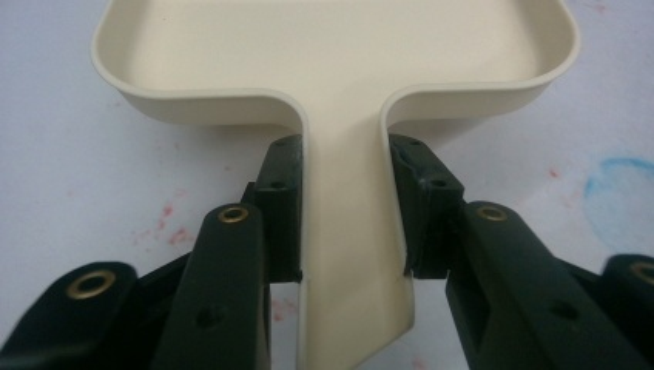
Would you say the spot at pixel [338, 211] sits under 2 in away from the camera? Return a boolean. false
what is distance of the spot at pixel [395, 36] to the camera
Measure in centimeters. 13.5 cm
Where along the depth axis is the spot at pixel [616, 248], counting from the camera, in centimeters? 13.9 cm
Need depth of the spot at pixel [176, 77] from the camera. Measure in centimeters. 12.5 cm
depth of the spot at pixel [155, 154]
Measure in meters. 0.165 m
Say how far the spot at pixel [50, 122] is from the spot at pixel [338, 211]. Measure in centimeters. 17.1 cm
